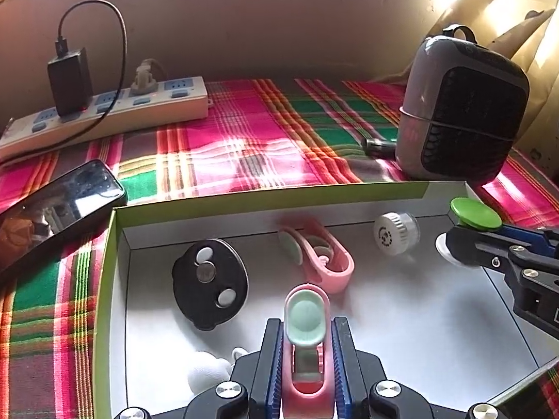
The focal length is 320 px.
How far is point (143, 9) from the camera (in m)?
0.304
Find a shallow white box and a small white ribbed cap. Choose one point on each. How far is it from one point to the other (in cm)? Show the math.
Shallow white box: at (409, 325), depth ~ 17.1 cm
Small white ribbed cap: at (396, 232), depth ~ 18.5 cm
Gap in the image plane ~ 5.4 cm
Depth gap = 18.5 - 17.1 = 1.4 cm
Distance = sqrt(gap in the image plane**2 + depth gap**2) = sqrt(5.4**2 + 1.4**2) = 5.6 cm
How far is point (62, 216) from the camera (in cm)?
17.5
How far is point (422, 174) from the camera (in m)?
0.258
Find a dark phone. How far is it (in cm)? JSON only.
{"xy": [37, 227], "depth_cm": 16.5}
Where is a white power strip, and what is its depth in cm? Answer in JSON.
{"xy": [110, 116], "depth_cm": 25.5}
